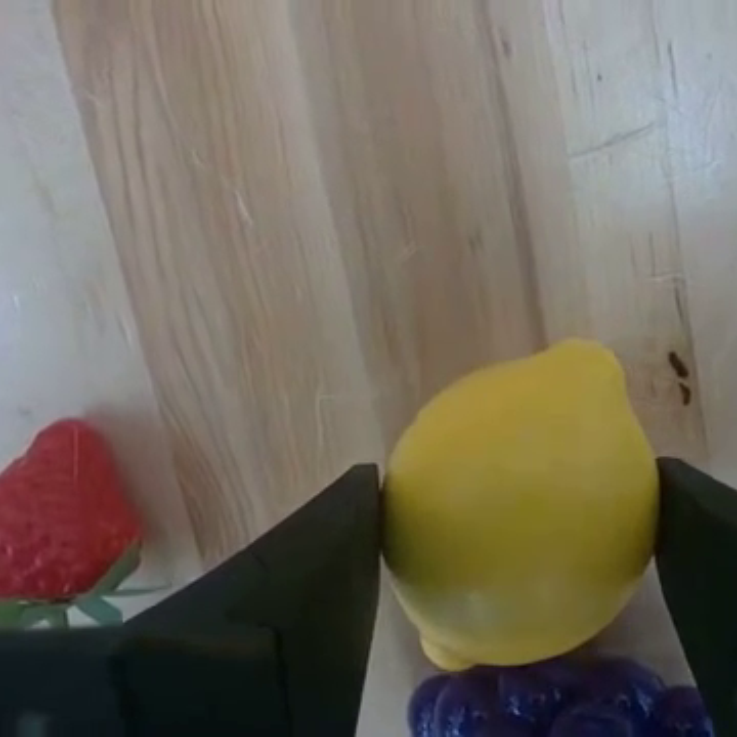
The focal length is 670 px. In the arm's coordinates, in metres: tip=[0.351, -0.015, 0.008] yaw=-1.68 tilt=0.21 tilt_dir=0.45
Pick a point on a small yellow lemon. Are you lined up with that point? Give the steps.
Small yellow lemon: at (521, 502)
Where the gripper would land: (518, 485)
Error right in the picture ≈ 0.001 m
Error up in the picture ≈ 0.004 m
Picture right, in the arm's axes = (cos(yaw), sin(yaw)) = (cos(-1.68), sin(-1.68)) = (-0.109, -0.994)
Picture up, in the arm's axes = (-sin(yaw), cos(yaw)) = (0.994, -0.109)
Move = error right · picture right + error up · picture up = 0.001 · (-0.109, -0.994) + 0.004 · (0.994, -0.109) = (0.004, -0.001) m
Target = tip + move = (0.351, -0.015) + (0.004, -0.001) = (0.355, -0.016) m
Distance to move = √(0.004² + (-0.001)²) = 0.004 m
Lined up (within 0.02 m)? 0.004 < 0.02, so yes
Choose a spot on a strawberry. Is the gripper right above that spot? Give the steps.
Strawberry: at (39, 521)
Where the gripper would land: (518, 485)
Error right in the picture ≈ -0.082 m
Error up in the picture ≈ -0.007 m
Picture right, in the arm's axes = (cos(yaw), sin(yaw)) = (cos(-1.68), sin(-1.68)) = (-0.109, -0.994)
Picture up, in the arm's axes = (-sin(yaw), cos(yaw)) = (0.994, -0.109)
Move = error right · picture right + error up · picture up = -0.082 · (-0.109, -0.994) + (-0.007) · (0.994, -0.109) = (0.002, 0.082) m
Target = tip + move = (0.351, -0.015) + (0.002, 0.082) = (0.353, 0.067) m
Distance to move = √(0.002² + 0.082²) = 0.082 m
Lined up (within 0.02 m)? 0.082 ≥ 0.02, so no
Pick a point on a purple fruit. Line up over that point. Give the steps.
Purple fruit: at (553, 703)
Where the gripper would land: (518, 485)
Error right in the picture ≈ 0.007 m
Error up in the picture ≈ -0.039 m
Picture right, in the arm's axes = (cos(yaw), sin(yaw)) = (cos(-1.68), sin(-1.68)) = (-0.109, -0.994)
Picture up, in the arm's axes = (-sin(yaw), cos(yaw)) = (0.994, -0.109)
Move = error right · picture right + error up · picture up = 0.007 · (-0.109, -0.994) + (-0.039) · (0.994, -0.109) = (-0.040, -0.003) m
Target = tip + move = (0.351, -0.015) + (-0.040, -0.003) = (0.311, -0.018) m
Distance to move = √((-0.040)² + (-0.003)²) = 0.040 m
Lined up before moving (within 0.02 m)? 0.040 ≥ 0.02, so no
